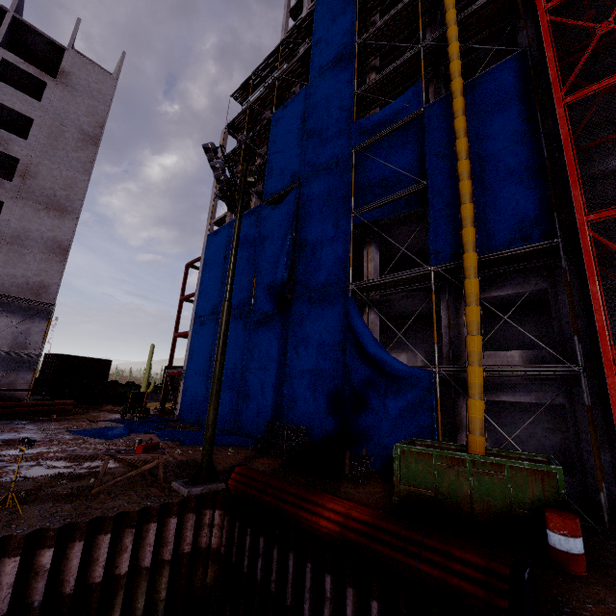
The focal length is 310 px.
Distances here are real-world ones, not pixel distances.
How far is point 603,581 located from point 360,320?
9.70 metres

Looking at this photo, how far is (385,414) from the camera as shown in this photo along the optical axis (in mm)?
12008

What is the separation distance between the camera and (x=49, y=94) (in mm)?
27156

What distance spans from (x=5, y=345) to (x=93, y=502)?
23.2 meters

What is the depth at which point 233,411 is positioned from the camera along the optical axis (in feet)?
62.7

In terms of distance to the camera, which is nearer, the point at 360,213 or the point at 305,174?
the point at 360,213

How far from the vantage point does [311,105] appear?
20.9 metres

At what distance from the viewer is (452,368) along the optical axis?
11.0 metres

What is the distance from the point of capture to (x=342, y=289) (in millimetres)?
15266

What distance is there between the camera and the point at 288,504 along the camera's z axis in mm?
7023

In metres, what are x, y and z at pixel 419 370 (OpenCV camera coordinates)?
(4.15, 2.32, 11.50)

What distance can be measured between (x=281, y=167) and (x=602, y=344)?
20.0 meters

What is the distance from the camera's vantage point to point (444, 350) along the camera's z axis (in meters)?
12.9

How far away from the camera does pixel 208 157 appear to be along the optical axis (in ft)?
37.7

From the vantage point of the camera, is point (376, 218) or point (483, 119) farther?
point (376, 218)

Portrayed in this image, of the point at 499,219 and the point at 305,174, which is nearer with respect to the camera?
the point at 499,219

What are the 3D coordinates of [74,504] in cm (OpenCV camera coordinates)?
(-569, 480, 751)

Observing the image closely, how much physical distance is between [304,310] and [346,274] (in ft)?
10.2

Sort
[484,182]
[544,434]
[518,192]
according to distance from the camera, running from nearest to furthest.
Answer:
[518,192] → [484,182] → [544,434]

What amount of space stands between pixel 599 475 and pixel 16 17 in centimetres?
4731

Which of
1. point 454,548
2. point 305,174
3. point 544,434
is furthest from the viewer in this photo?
point 305,174

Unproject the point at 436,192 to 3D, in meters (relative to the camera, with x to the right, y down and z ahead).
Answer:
(5.38, -4.82, 12.90)

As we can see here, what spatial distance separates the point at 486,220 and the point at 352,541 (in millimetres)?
10900
